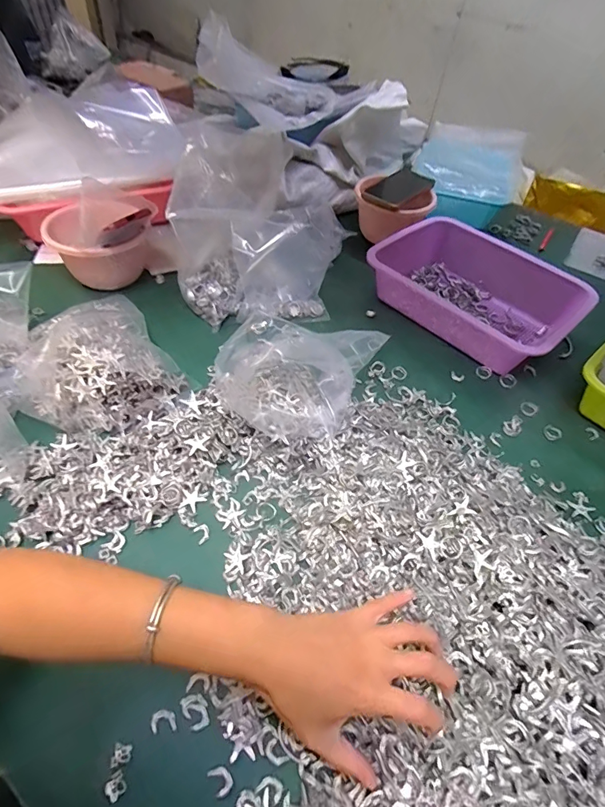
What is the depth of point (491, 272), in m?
0.640
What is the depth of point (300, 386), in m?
0.428
